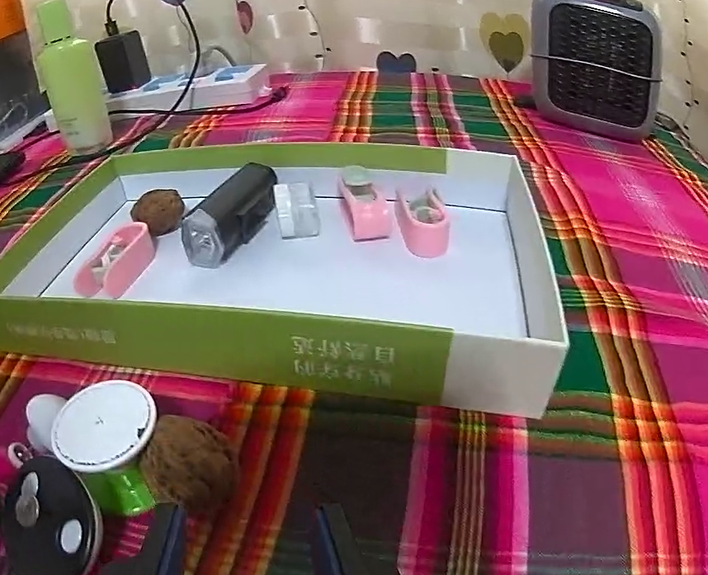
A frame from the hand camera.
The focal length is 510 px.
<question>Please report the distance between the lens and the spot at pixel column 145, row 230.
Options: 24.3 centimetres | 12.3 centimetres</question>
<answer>24.3 centimetres</answer>
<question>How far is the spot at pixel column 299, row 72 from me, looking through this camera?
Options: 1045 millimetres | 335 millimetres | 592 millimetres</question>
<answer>592 millimetres</answer>
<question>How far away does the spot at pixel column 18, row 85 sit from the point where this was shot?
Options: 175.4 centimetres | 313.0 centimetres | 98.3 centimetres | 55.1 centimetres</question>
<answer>55.1 centimetres</answer>
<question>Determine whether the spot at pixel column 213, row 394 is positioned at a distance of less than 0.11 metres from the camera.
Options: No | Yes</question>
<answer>No</answer>
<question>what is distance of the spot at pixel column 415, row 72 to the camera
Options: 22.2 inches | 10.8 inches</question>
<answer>22.2 inches</answer>
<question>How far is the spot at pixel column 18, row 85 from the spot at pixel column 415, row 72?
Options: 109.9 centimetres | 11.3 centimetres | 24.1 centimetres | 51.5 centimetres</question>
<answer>51.5 centimetres</answer>
